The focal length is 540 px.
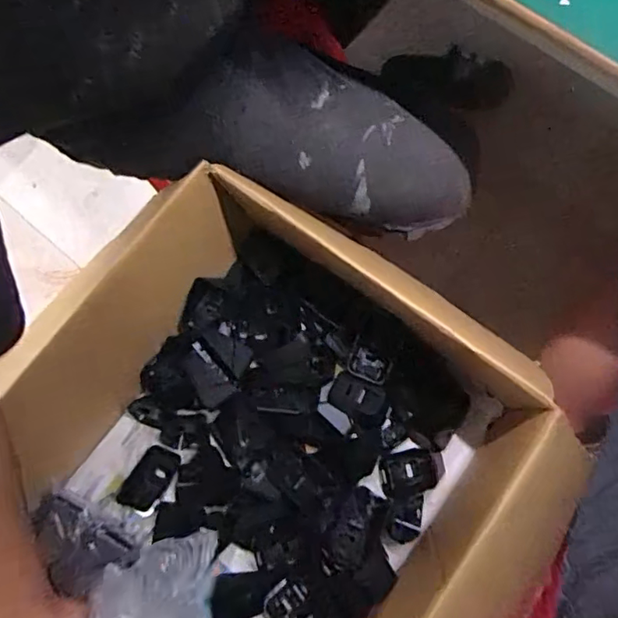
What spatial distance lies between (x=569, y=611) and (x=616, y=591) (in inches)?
1.91

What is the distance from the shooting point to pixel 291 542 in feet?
1.94

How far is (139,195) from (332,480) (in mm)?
389

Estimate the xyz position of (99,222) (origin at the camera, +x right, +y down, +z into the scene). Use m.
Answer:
(-0.225, -0.097, 0.621)

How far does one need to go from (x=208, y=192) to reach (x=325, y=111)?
135 mm

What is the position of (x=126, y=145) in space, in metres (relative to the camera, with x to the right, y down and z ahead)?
(-0.177, -0.164, 0.553)

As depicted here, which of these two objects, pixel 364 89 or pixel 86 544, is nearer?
pixel 364 89

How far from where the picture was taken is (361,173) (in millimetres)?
517

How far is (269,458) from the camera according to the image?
0.60 metres

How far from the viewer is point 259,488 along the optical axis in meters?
0.62

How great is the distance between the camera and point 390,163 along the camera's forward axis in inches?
20.11

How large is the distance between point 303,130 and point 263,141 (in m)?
0.04

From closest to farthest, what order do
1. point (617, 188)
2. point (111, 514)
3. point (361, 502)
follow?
point (361, 502), point (111, 514), point (617, 188)

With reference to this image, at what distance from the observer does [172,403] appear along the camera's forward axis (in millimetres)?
631

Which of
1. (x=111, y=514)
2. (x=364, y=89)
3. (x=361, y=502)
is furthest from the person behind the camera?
(x=111, y=514)

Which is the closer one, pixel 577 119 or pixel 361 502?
pixel 361 502

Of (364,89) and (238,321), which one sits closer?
(364,89)

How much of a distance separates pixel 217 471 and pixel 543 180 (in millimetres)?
858

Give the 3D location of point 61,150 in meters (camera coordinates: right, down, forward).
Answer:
(-0.242, -0.160, 0.567)

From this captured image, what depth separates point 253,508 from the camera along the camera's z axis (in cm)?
62.1

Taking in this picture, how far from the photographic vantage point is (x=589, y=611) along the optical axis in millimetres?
407

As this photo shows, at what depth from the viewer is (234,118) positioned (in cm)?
53.3

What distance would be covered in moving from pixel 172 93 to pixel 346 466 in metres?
0.43
